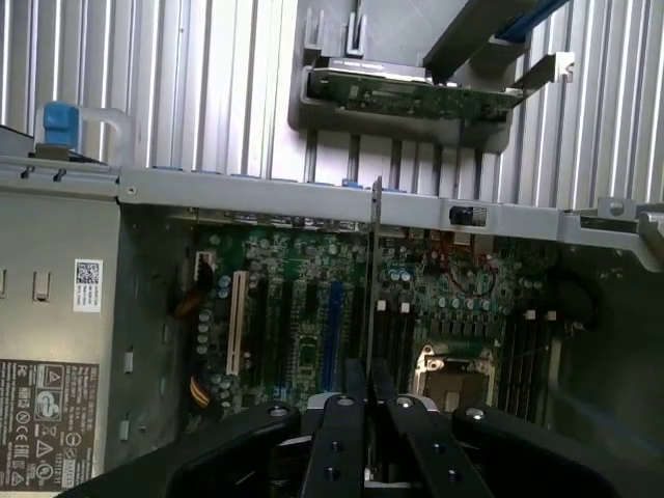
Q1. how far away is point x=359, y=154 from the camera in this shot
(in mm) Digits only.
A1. 377

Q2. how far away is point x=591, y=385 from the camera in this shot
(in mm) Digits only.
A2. 336

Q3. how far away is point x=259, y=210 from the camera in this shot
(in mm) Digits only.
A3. 201

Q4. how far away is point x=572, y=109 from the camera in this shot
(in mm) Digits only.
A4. 399

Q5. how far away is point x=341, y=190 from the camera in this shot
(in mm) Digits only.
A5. 205

